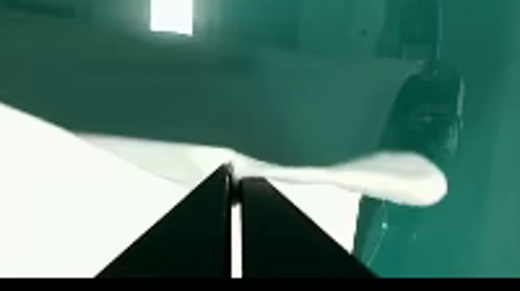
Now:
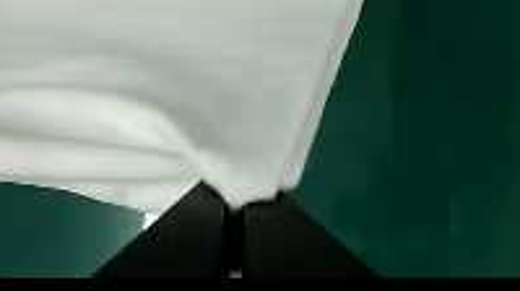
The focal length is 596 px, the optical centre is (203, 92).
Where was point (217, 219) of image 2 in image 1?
on the gripper
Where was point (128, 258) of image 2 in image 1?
on the gripper
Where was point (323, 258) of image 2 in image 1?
on the gripper
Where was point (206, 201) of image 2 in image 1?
on the gripper
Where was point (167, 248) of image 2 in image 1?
on the gripper
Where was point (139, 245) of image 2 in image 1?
on the gripper
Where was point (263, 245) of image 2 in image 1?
on the gripper
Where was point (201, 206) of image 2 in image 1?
on the gripper
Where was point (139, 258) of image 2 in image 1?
on the gripper
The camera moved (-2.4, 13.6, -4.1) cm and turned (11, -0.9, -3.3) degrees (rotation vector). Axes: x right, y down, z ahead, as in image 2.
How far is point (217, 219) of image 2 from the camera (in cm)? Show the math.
Same point in image 1: it moves with the camera, so can't triangulate
Depth by eye ≈ 12.9 cm
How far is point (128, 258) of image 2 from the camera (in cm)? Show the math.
Same point in image 1: it moves with the camera, so can't triangulate
Depth by eye ≈ 11.0 cm
